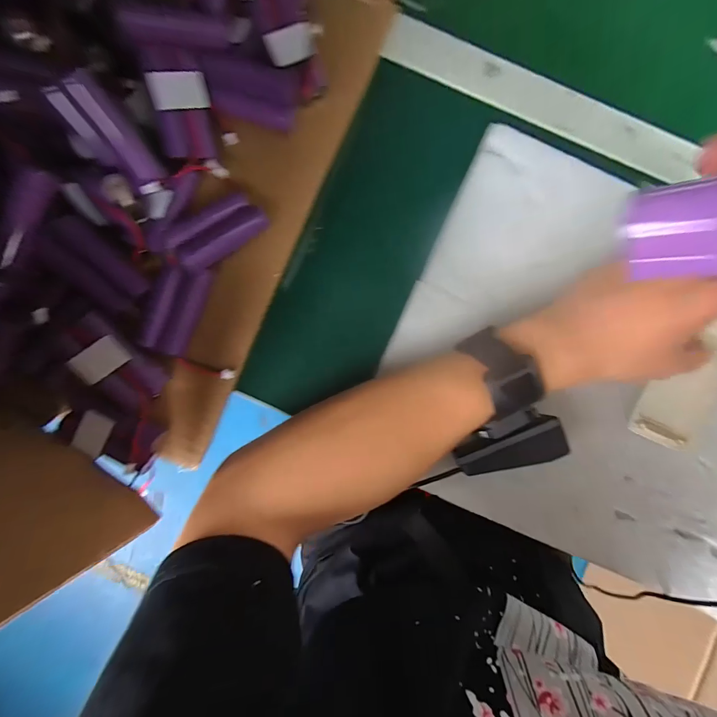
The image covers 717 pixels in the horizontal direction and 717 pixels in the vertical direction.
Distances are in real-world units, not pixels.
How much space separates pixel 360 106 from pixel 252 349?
0.693ft

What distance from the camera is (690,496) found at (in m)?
0.26

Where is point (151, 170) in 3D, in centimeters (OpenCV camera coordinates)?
(-13.5, -12.2, 22.7)

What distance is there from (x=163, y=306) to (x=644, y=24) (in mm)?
696

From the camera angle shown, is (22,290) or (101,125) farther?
(22,290)

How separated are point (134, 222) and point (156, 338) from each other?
0.08 meters

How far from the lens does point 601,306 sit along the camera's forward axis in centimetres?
21.5

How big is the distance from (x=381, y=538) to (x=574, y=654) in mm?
191

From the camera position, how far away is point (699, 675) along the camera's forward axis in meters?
0.64

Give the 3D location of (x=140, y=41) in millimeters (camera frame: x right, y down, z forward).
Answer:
(-134, -195, 214)

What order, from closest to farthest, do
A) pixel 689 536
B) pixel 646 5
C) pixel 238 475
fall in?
pixel 238 475 → pixel 689 536 → pixel 646 5

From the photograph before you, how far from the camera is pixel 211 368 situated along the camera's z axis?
0.847 ft

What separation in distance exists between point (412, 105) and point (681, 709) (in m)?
0.44

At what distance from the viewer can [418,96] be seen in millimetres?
285

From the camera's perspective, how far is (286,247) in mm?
269

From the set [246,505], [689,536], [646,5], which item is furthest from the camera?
[646,5]

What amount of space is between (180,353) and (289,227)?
0.408ft

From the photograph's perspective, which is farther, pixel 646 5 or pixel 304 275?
pixel 646 5

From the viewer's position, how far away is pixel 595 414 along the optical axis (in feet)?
0.85

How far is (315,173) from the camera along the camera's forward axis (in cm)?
27.7

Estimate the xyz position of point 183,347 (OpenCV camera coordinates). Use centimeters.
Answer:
(-12.5, -0.8, 24.9)

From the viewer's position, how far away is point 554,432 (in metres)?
0.23
